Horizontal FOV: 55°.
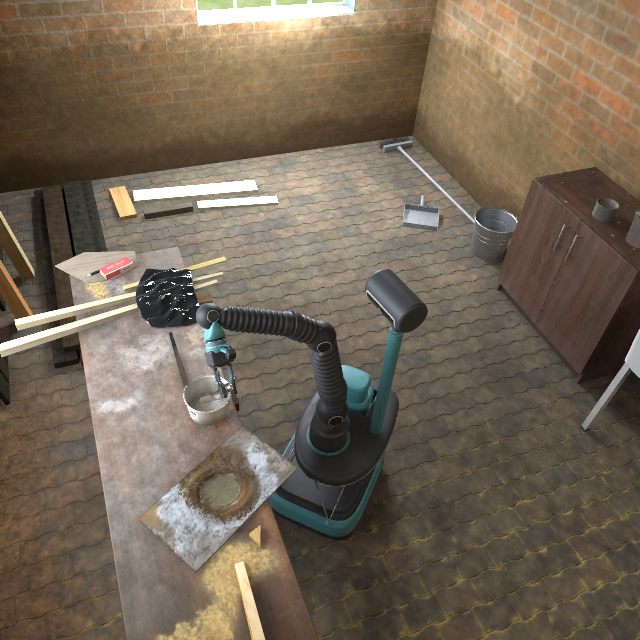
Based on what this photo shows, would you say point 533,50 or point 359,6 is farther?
point 359,6

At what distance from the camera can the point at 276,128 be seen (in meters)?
4.642

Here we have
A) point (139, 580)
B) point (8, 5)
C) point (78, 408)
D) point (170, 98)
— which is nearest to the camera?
point (139, 580)

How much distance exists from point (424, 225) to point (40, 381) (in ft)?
8.558

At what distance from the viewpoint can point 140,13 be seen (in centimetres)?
376.0

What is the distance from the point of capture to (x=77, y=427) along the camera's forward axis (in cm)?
290.2

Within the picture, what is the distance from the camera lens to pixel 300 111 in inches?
181.85

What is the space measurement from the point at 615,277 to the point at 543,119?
1293 millimetres

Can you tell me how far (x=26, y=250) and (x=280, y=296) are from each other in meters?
1.616

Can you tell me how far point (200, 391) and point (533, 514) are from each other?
163.6 centimetres

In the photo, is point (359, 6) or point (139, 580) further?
point (359, 6)

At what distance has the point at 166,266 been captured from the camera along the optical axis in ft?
8.360

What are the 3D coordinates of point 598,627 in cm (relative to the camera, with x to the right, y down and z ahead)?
(109.3, 120.7, 240.2)

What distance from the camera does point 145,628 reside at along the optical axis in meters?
1.551

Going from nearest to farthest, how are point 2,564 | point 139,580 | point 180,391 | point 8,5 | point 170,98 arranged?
point 139,580, point 180,391, point 2,564, point 8,5, point 170,98

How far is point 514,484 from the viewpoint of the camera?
2834mm

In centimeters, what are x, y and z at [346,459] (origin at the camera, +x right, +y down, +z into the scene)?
(10.3, 54.1, 237.2)

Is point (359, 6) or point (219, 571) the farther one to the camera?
point (359, 6)

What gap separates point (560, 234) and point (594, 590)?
164.3 centimetres

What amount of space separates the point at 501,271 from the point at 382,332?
0.846 m

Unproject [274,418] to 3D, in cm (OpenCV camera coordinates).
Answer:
(-22.4, 48.5, 301.1)

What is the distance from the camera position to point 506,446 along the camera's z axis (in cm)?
298.1

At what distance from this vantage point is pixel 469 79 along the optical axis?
4263mm
